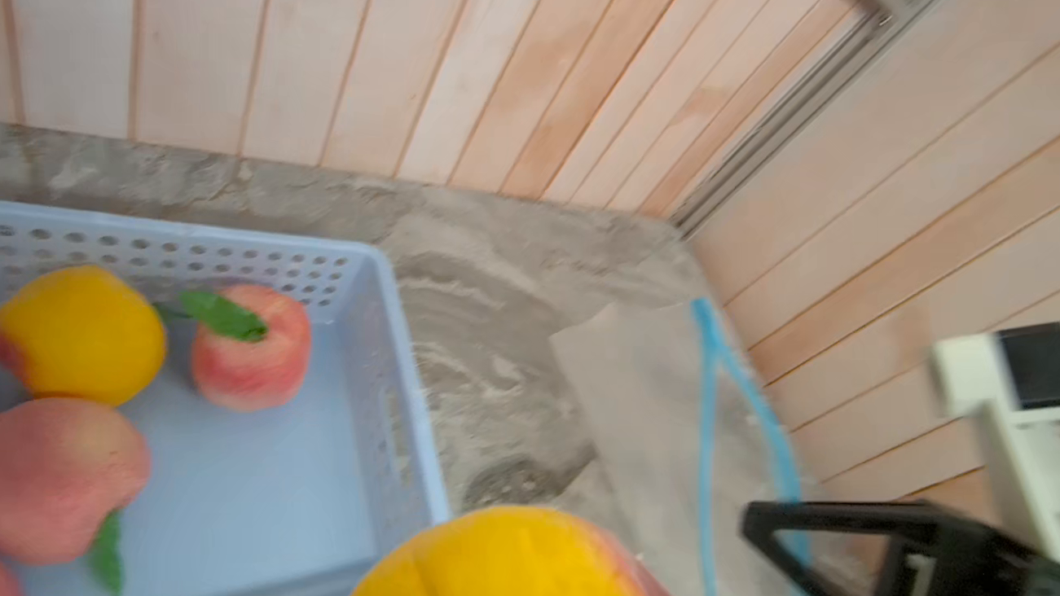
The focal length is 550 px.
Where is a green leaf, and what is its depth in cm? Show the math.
Location: (222, 315)
Opposite edges: (180, 295), (263, 337)
Size in pixels = √((263 - 180)² + (337 - 295)²) = 93 px
Physical size ≈ 5.2 cm
Depth = focal length × physical size / size in pixels = 550 × 5.2 / 93 = 30.8 cm
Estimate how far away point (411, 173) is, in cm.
57.2
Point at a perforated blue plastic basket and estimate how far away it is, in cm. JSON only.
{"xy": [281, 494], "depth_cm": 35.1}
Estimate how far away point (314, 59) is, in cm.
43.7
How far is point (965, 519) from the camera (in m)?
0.214
